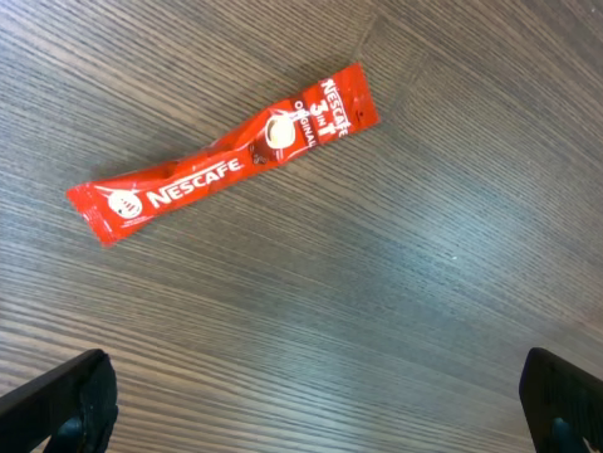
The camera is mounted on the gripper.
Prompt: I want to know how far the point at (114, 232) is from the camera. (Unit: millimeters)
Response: roughly 205mm

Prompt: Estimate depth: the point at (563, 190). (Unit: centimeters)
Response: roughly 27.3cm

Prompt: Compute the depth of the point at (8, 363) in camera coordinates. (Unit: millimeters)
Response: roughly 232mm

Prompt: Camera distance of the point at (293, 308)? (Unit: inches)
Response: roughly 10.3in

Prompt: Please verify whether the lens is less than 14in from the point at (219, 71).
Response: yes

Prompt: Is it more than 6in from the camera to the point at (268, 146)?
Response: yes

